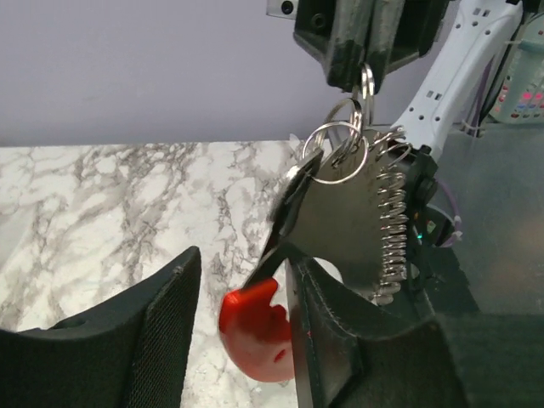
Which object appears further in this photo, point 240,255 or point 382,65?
point 240,255

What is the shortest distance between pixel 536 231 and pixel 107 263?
63.5cm

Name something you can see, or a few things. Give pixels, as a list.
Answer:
- keyring [364, 83]
- dark flat plate [343, 230]

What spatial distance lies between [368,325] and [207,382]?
0.372 m

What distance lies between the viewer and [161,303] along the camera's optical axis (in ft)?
0.289

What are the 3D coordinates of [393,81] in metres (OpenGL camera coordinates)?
(0.243, 0.245, -0.744)

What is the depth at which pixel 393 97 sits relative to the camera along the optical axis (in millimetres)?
766

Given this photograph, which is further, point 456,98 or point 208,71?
point 208,71

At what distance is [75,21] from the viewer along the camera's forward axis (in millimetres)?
629

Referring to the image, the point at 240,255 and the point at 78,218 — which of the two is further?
the point at 78,218

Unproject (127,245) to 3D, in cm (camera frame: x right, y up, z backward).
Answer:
(-21.4, -6.1, -53.8)

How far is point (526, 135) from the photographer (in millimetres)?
766

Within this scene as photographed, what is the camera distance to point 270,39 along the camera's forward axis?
67.1cm

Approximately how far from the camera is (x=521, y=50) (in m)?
0.692

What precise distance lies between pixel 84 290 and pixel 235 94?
45.9 centimetres

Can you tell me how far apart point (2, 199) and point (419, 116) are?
0.668 metres

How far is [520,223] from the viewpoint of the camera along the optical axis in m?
0.576

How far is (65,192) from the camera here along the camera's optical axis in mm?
625
